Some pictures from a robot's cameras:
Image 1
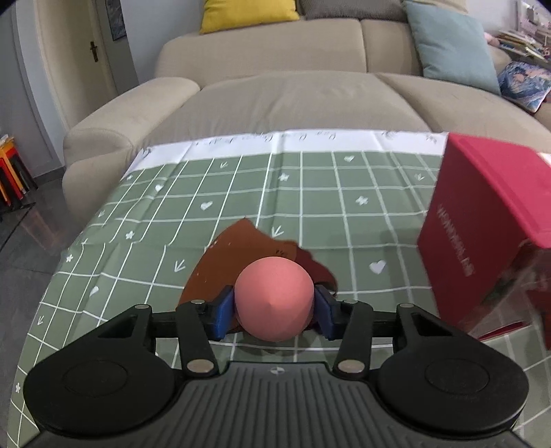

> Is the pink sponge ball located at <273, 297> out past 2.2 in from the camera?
yes
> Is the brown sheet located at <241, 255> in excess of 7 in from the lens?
yes
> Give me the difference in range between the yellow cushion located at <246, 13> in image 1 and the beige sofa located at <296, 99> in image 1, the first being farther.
9.2 in
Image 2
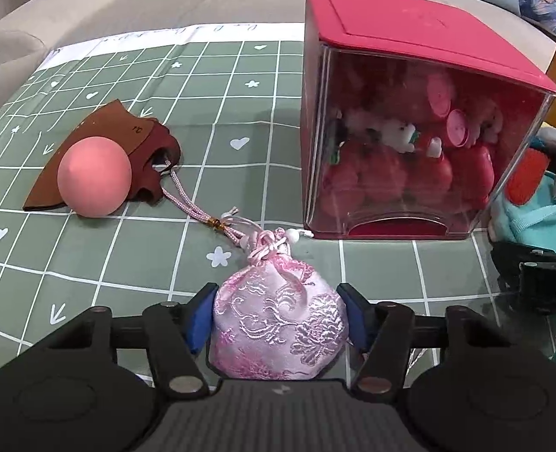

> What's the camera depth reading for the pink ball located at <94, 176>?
6.5 in
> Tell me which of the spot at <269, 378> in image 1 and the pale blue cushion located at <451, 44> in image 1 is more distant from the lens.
the pale blue cushion located at <451, 44> in image 1
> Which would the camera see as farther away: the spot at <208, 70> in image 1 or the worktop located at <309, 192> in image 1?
the spot at <208, 70> in image 1
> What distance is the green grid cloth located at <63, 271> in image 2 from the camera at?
6.6 in
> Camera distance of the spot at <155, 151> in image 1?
18.4 in
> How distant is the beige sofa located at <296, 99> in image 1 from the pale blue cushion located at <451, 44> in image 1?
31.8 in
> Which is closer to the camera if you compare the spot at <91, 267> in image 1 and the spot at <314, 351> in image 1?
the spot at <314, 351> in image 1
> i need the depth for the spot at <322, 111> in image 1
19.6 in
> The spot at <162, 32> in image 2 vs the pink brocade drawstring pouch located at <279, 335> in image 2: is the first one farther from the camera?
yes
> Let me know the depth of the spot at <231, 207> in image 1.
11.6 in
